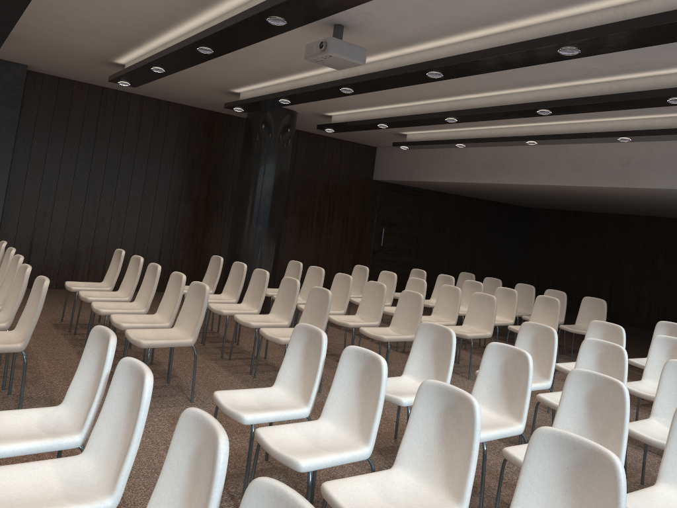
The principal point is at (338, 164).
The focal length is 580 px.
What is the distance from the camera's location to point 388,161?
39.1 feet

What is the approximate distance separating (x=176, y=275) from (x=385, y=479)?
335 cm

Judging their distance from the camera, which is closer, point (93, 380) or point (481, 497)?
point (93, 380)

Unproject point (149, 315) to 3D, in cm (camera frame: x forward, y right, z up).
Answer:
(535, -175, -140)

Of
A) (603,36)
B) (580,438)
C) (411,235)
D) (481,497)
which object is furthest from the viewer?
(411,235)

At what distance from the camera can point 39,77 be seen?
8559 millimetres

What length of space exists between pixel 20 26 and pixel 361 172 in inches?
287

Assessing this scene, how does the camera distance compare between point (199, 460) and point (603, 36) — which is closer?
point (199, 460)

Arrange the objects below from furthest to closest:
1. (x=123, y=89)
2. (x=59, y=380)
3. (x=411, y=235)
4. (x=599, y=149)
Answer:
(x=411, y=235), (x=123, y=89), (x=599, y=149), (x=59, y=380)

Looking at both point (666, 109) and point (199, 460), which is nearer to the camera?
point (199, 460)

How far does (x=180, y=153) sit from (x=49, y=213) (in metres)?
2.21

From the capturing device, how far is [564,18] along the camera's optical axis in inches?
159

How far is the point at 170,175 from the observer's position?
971cm

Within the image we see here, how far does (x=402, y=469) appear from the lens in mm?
2636

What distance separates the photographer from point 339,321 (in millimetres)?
6345

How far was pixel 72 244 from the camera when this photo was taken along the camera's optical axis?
8819 millimetres

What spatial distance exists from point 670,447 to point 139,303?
15.3 ft

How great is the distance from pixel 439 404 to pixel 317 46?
2939 mm

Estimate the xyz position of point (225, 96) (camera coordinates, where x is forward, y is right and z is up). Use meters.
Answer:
(8.60, -1.67, 1.01)

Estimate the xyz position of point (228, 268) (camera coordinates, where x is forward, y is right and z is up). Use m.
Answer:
(8.82, -1.68, -1.59)

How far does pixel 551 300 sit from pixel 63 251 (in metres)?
7.05

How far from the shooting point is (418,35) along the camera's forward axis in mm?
4795

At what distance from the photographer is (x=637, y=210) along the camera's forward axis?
1155 cm
